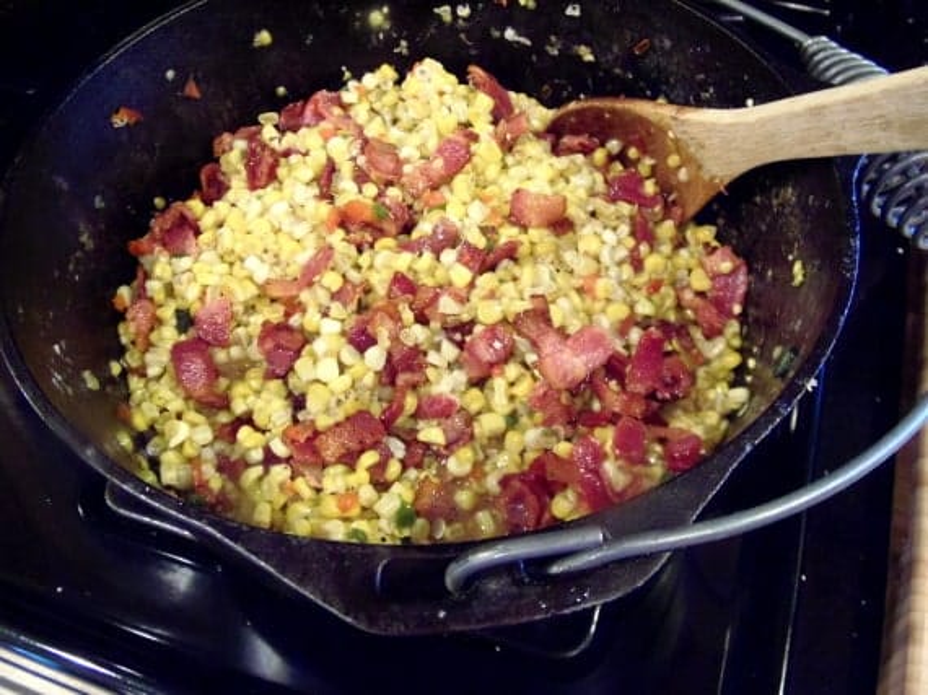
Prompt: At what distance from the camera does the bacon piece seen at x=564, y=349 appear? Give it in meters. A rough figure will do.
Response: 0.50 m

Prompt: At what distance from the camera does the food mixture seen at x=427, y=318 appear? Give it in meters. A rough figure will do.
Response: 0.51 m

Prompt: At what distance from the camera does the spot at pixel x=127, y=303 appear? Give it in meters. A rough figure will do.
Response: 0.52 m

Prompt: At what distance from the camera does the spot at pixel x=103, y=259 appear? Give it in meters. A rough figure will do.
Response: 0.52 m

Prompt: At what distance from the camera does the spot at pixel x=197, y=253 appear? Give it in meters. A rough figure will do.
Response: 0.53 m

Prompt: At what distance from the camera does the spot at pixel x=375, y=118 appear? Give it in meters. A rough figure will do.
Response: 0.56 m

